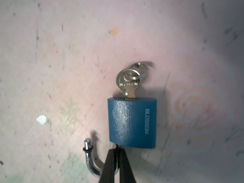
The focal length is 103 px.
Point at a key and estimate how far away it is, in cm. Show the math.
Location: (129, 83)
Opposite edges: (116, 84), (140, 83)
Span in pixels = sqrt((140 - 116)**2 + (84 - 83)**2) = 24 px
Actual span ~ 1.9 cm
Depth = focal length * actual span / span in pixels = 103 * 1.9 / 24 = 8.2 cm
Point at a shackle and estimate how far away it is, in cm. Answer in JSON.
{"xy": [91, 164], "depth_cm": 9.9}
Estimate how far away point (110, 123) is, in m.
0.08
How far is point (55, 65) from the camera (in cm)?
9.7
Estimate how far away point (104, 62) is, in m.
0.09
